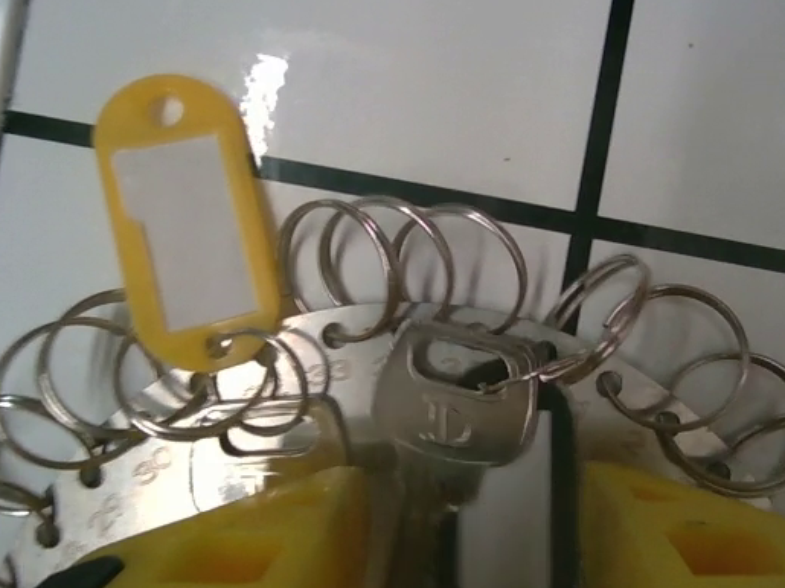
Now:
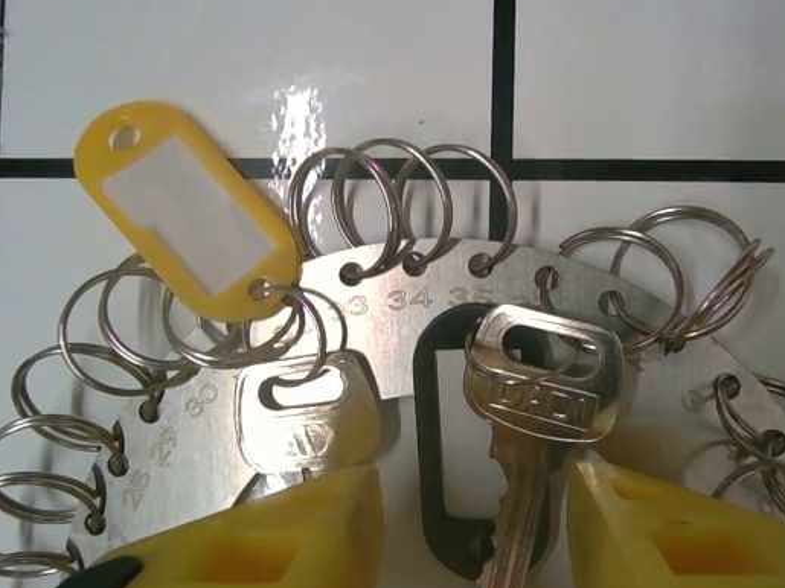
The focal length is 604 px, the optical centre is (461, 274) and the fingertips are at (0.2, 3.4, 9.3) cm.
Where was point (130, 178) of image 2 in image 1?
[146, 160]
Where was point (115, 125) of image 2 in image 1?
[156, 95]
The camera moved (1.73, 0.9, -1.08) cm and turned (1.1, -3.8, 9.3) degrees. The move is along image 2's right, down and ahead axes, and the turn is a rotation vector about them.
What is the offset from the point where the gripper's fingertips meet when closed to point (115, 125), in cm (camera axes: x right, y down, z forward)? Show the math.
In image 1: (156, 95)
Lens distortion: small
Without the rotation = (156, 95) rotated by (-1.1, 3.8, -9.3) degrees = (183, 159)
Disparity in x = 183 - 115 = 68 px
Pixels from centre = 183 - 461 = -278 px
Depth = (focal length * move right - pixels from centre * move ahead) / disparity = (604 * 1.73 - (-278) * (-1.08)) / 68 = (1044.92 - 300.24) / 68 = 744.68 / 68 = 11.0 cm
Right of the camera = (x - centre x) * depth / focal length = (115 - 461) * 11.0 / 604 = -6.3 cm
Down from the camera = (y - centre y) * depth / focal length = (125 - 274) * 11.0 / 604 = -2.7 cm
From the fingertips = (right, down, depth) - fingertips = (-6.3, -2.7, 11.0) - (0.2, 3.4, 9.3) = (-6.5, -6.1, 1.7) cm
Between the fingers? no
